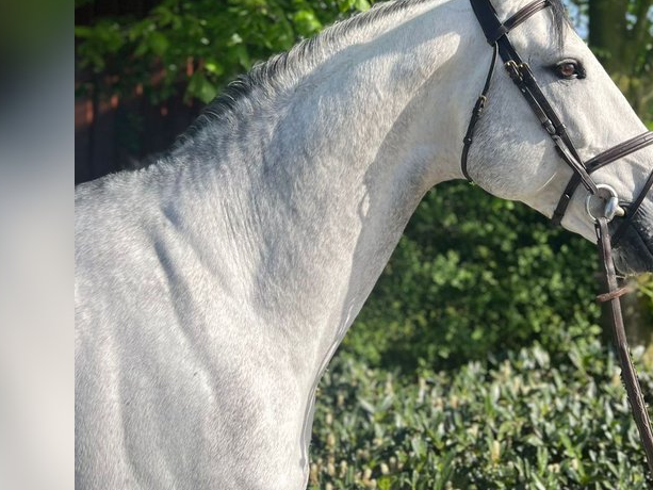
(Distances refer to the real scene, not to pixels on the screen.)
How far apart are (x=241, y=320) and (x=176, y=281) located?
0.49ft

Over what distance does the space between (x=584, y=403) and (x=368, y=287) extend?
6.87ft

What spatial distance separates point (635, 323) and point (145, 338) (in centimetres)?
338

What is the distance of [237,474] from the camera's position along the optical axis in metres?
1.79

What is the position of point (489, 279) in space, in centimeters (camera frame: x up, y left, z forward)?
(-20, -96, 527)

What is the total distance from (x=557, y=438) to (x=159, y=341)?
6.66 ft

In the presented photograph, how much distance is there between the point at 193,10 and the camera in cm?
397

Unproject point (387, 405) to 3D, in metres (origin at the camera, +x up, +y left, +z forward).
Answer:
(-0.65, -0.26, 3.77)

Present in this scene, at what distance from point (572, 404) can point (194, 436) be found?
2260mm

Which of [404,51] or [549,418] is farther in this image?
[549,418]

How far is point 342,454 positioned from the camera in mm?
3649

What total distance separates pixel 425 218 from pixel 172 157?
3.57 meters

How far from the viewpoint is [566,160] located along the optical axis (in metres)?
1.84

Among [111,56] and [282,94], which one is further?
[111,56]

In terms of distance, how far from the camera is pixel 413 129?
6.22ft

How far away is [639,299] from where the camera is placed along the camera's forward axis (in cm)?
455

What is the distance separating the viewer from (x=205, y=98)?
3.60 meters

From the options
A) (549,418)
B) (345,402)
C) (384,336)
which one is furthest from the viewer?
(384,336)

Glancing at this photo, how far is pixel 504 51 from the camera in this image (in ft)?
5.97

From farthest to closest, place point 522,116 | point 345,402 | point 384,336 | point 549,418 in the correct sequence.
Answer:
point 384,336 → point 345,402 → point 549,418 → point 522,116

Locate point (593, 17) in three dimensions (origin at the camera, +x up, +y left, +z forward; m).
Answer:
(1.21, -1.42, 4.61)

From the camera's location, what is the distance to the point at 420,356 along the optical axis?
5.35m
